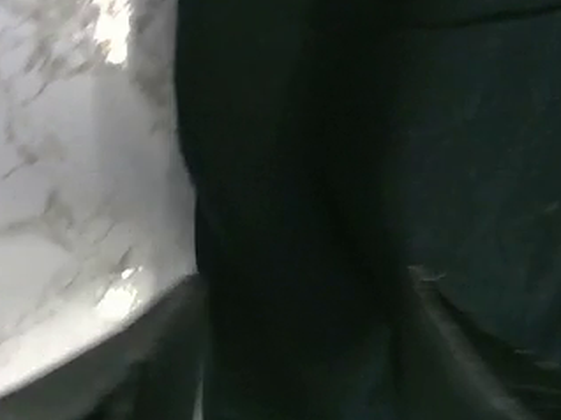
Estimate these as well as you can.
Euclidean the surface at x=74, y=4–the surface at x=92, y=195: 4 cm.
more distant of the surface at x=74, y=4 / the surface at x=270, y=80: The surface at x=270, y=80.
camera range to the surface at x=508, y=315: 20 cm.
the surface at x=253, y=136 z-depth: 15 cm.
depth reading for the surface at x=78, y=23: 13 cm.
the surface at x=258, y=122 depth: 15 cm.
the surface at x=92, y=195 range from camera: 14 cm.
